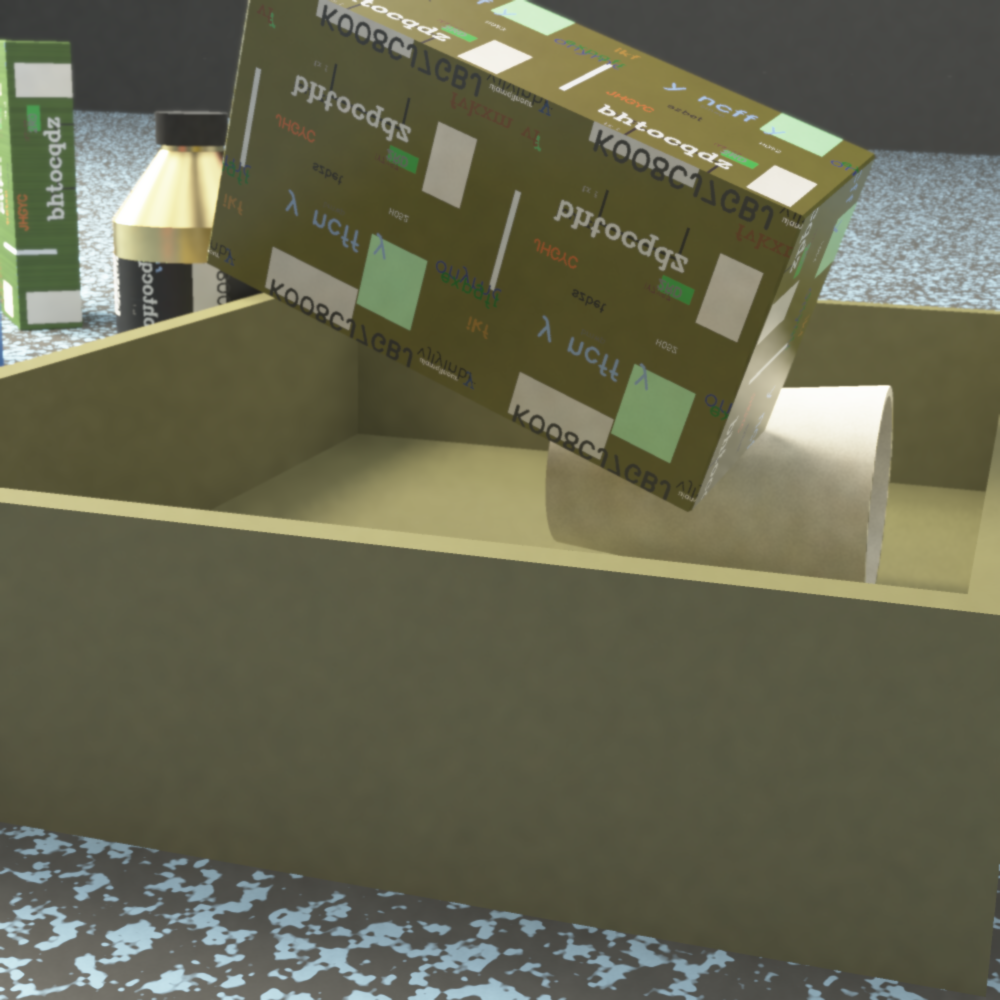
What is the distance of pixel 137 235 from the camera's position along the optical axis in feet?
2.230

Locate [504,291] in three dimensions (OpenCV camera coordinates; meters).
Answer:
(0.001, -0.057, 0.461)

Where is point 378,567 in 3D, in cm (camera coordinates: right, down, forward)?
(-2.4, 1.3, 33.3)

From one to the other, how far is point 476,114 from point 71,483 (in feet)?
0.609

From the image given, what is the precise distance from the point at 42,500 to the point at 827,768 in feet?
0.567

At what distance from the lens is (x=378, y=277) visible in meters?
0.479

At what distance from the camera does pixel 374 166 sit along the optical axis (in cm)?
46.4

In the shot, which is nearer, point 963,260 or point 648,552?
point 648,552

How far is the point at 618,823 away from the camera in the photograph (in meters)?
0.330

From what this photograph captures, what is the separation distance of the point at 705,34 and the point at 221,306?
3141 millimetres

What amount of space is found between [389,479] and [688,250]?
271 millimetres

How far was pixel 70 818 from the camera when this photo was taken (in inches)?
14.63

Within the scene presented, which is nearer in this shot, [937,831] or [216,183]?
[937,831]

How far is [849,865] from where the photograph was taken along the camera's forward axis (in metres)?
0.317

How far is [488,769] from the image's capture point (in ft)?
1.103

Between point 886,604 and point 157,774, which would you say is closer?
point 886,604

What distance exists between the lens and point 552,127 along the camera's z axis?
0.432 metres
